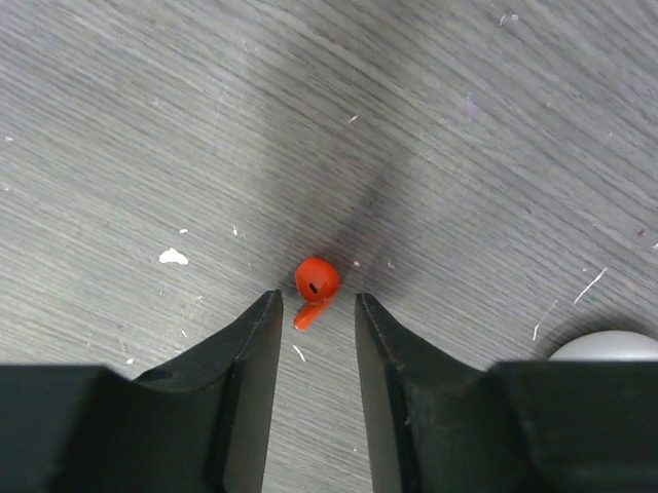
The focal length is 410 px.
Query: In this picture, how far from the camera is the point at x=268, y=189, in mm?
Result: ~133 millimetres
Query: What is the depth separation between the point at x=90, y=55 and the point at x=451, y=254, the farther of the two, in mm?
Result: ~27 millimetres
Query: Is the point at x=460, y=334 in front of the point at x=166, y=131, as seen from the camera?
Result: No
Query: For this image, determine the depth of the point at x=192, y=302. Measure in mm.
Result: ~160 millimetres
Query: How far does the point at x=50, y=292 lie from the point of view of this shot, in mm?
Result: ~161 millimetres
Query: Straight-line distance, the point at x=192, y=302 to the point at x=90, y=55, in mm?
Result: ~90 millimetres
